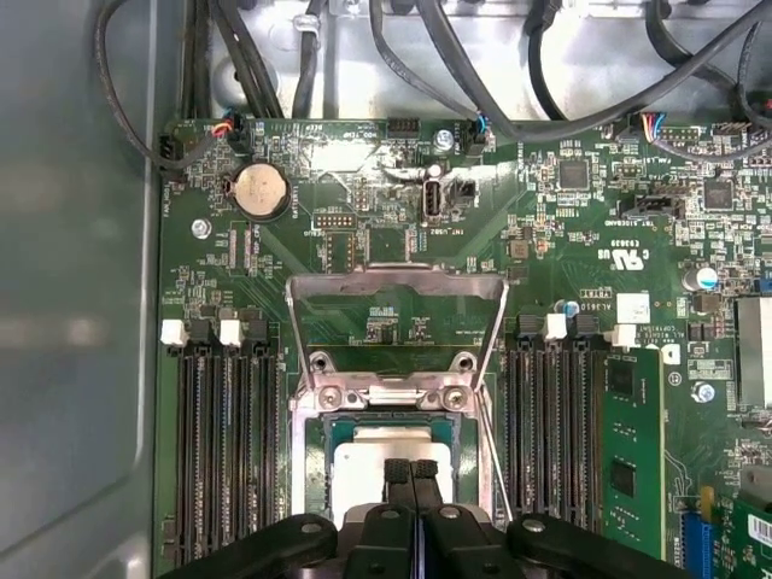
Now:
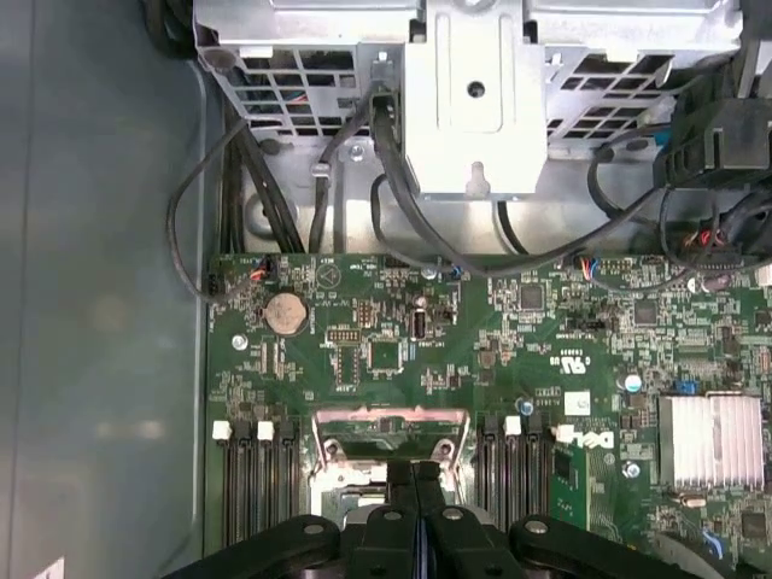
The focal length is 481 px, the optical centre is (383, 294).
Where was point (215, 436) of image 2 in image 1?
[165, 340]
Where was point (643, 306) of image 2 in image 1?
[715, 187]
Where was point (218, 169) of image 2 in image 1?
[180, 25]
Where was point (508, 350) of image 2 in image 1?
[545, 240]
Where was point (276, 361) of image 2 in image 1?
[249, 253]
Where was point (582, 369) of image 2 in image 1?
[638, 265]
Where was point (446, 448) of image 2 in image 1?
[467, 363]
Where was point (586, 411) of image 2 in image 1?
[645, 318]
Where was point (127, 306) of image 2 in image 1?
[17, 110]
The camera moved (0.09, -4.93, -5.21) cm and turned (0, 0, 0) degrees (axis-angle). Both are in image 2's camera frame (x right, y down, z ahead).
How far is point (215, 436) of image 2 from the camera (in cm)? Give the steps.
In image 1: (165, 340)
Lens distortion: small
Without the rotation = (165, 340) rotated by (0, 0, 0) degrees = (165, 340)
Parallax in y = 340 − 436 = -96 px
Pixels from centre = 340 − 294 = 46 px
Depth = (focal length × move down − pixels from centre × move ahead) ÷ parallax = (481 × (-4.93) − 46 × (-5.21)) ÷ (-96) = (-2371.33 − (-239.66)) ÷ (-96) = -2131.67 ÷ (-96) = 22.2 cm
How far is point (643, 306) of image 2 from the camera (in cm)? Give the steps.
In image 1: (715, 187)
Lens distortion: small
Without the rotation = (715, 187) rotated by (0, 0, 0) degrees = (715, 187)
Parallax in y = 187 − 306 = -119 px
Pixels from centre = 187 − 294 = -107 px
Depth = (focal length × move down − pixels from centre × move ahead) ÷ parallax = (481 × (-4.93) − (-107) × (-5.21)) ÷ (-119) = (-2371.33 − 557.47) ÷ (-119) = -2928.8 ÷ (-119) = 24.6 cm
